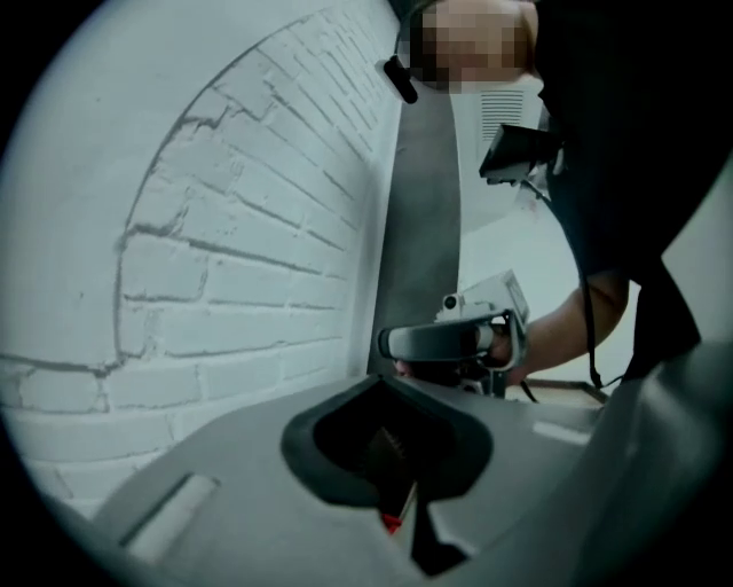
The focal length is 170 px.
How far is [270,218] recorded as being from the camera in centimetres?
21.8

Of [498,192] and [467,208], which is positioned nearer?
[498,192]

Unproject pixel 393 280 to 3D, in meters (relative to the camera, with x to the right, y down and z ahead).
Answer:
(0.063, -0.032, 0.448)

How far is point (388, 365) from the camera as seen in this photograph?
42.2cm

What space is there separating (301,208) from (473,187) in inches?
107.38

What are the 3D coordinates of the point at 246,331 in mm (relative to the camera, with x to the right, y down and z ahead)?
(-170, 55, 208)

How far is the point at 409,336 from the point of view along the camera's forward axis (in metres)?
0.111

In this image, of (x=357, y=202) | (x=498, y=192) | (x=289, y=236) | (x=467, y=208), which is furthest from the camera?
(x=467, y=208)

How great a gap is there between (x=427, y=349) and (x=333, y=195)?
0.333 meters

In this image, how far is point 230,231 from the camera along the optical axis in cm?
17.3

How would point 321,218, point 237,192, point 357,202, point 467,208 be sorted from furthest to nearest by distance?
point 467,208 > point 357,202 > point 321,218 > point 237,192

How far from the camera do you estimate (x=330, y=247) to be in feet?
1.091

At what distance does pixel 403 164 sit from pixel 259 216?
479 mm

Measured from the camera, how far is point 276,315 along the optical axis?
24.9 centimetres

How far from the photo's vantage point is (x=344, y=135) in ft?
1.022

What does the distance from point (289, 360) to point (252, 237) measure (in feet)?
0.687

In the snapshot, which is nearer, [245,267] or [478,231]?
[245,267]

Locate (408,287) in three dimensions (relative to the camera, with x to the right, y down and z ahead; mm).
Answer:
(98, -13, 428)

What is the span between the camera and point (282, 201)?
0.748 feet

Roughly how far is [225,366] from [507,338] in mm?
330

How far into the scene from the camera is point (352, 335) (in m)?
0.427

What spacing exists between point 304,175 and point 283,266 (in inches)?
6.28

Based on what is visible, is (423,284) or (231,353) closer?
(231,353)
